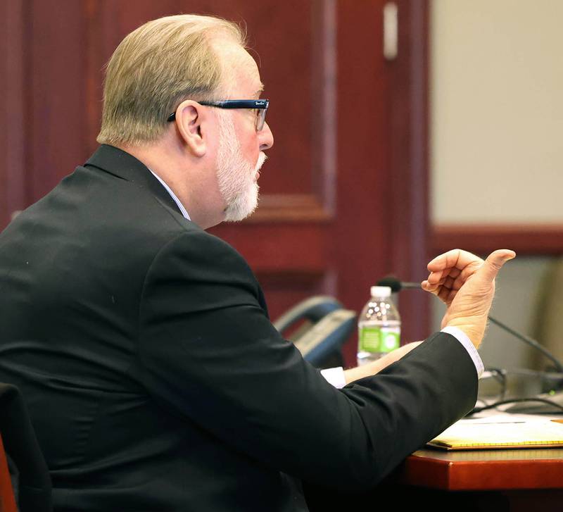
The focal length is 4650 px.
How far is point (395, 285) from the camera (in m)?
5.695
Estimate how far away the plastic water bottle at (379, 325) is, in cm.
585.5
